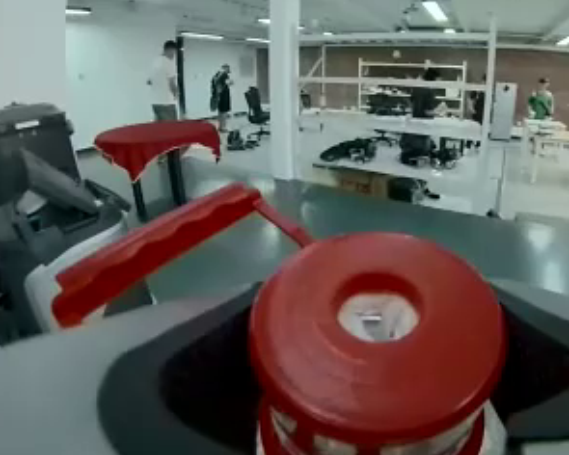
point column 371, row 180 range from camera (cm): 284
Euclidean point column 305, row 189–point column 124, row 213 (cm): 200
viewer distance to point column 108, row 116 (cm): 454
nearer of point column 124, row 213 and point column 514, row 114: point column 124, row 213
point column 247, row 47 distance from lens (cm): 662
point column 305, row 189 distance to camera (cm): 304
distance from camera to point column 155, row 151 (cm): 201
